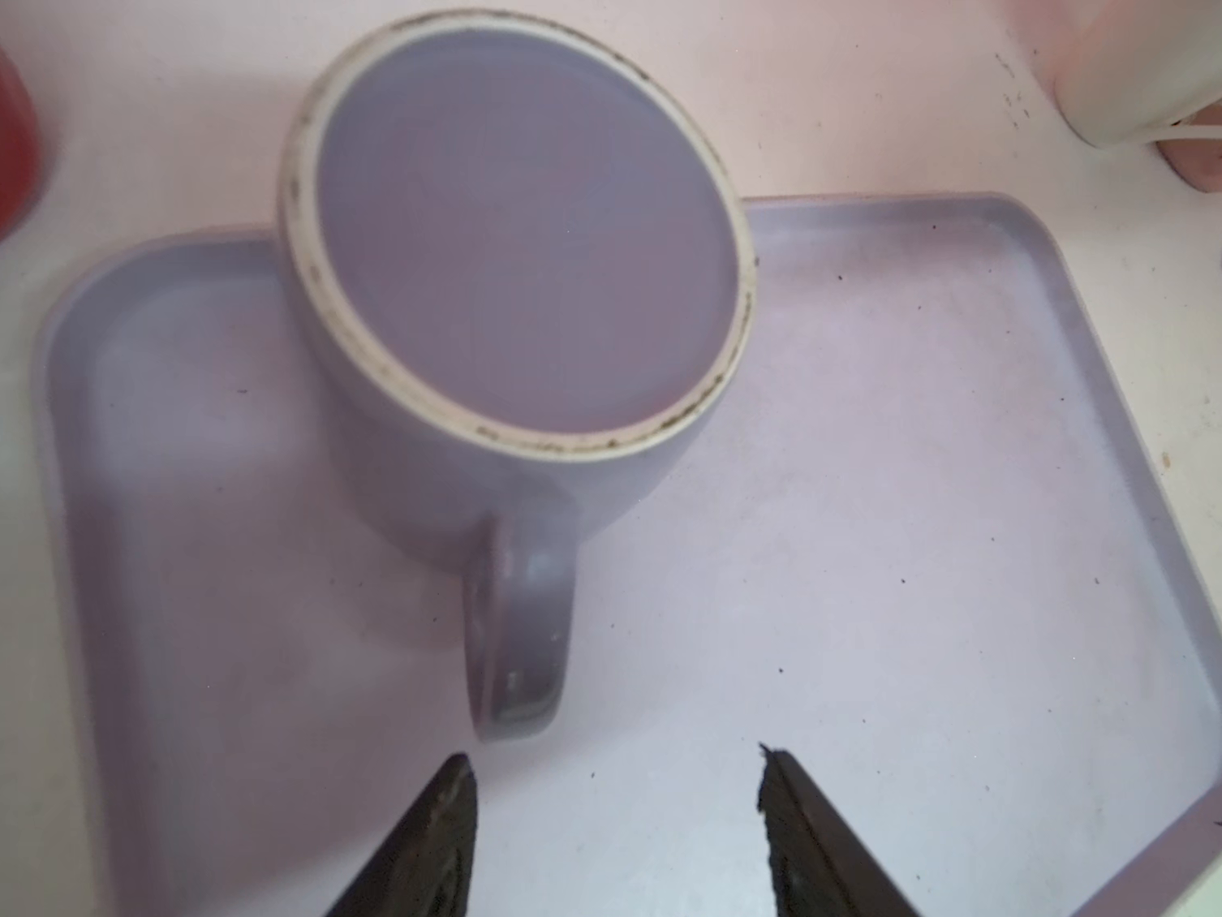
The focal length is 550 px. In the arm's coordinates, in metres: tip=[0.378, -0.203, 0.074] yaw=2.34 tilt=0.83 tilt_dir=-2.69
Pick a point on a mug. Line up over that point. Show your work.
Mug: pixel (520, 258)
Going straight down, the gripper lands at: (543, 747)
Error right in the image ~ -0.025 m
Error up in the image ~ 0.077 m
Image right, in the arm's axes = (cos(yaw), sin(yaw)) = (cos(2.34), sin(2.34)) = (-0.696, 0.718)
Image up, in the arm's axes = (-sin(yaw), cos(yaw)) = (-0.718, -0.696)
Move = error right * image right + error up * image up = -0.025 * (-0.696, 0.718) + 0.077 * (-0.718, -0.696) = (-0.038, -0.072) m
Target = tip + move = (0.378, -0.203) + (-0.038, -0.072) = (0.340, -0.275) m
Length of the move = sqrt((-0.038)**2 + (-0.072)**2) = 0.081 m
Already lined up (within 0.02 m)? 0.081 >= 0.02, so no
